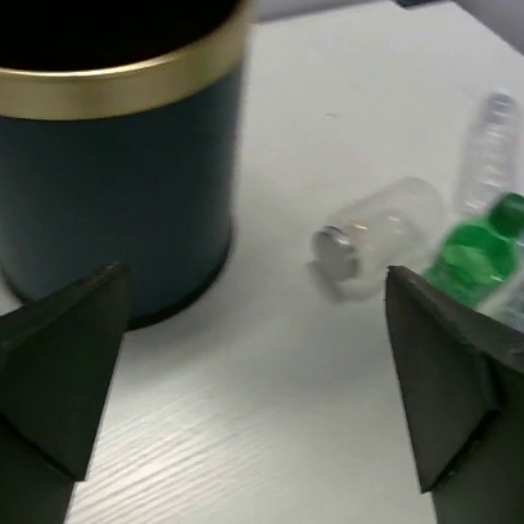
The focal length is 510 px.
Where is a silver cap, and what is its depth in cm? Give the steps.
Pixel: (331, 247)
Edge pixels: (322, 228), (347, 279)
Size in the image = sqrt((347 - 322)^2 + (279 - 228)^2) = 57 px
True size: about 5.2 cm
Depth = focal length * true size / size in the image = 510 * 5.2 / 57 = 46.5 cm
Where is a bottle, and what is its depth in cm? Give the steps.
Pixel: (478, 257)
Edge pixels: (456, 226), (518, 267)
Size in the image = sqrt((518 - 456)^2 + (267 - 226)^2) = 74 px
True size: about 5.8 cm
Depth = focal length * true size / size in the image = 510 * 5.8 / 74 = 40.0 cm
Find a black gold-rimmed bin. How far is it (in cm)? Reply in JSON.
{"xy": [67, 41], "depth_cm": 42.3}
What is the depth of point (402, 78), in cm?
72.6
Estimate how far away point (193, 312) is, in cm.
46.0
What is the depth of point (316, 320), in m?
0.47
